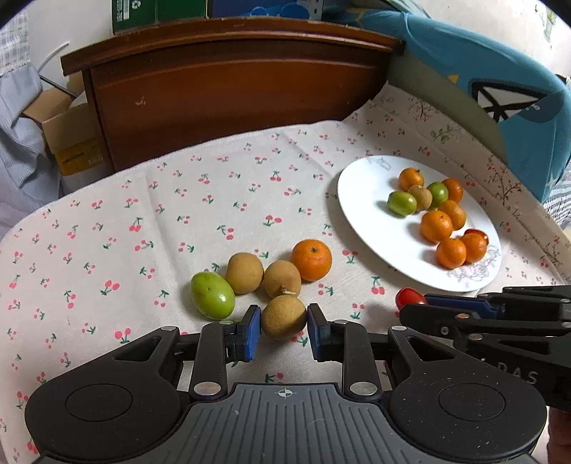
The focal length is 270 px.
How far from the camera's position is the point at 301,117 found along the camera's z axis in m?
0.385

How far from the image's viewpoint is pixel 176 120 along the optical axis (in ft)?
1.024

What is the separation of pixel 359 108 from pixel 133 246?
0.383 meters

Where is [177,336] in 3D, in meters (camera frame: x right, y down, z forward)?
(-0.043, 0.036, 0.096)

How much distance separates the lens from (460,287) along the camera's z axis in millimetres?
191

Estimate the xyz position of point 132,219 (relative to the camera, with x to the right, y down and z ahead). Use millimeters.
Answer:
(-148, -26, 225)

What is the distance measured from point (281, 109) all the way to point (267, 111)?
0.074 ft

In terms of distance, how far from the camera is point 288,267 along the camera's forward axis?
184 millimetres

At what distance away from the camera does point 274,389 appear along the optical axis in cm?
6.0

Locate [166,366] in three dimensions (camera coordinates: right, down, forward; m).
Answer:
(-0.038, 0.038, 0.073)

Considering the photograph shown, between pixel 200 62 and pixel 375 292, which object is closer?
pixel 375 292

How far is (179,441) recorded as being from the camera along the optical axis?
41 millimetres

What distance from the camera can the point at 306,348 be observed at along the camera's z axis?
0.170 metres

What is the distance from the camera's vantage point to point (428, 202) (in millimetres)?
254

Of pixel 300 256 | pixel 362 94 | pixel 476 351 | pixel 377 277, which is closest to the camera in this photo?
pixel 476 351

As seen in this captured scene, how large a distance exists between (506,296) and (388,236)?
0.409ft

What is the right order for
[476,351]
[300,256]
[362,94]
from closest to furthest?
[476,351] → [300,256] → [362,94]

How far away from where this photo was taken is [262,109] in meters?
0.353

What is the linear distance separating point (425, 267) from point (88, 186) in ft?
1.205

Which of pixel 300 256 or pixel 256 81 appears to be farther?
pixel 256 81

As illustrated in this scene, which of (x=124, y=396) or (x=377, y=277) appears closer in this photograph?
(x=124, y=396)

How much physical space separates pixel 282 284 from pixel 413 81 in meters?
0.388

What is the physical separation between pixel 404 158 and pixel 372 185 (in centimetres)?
8.9
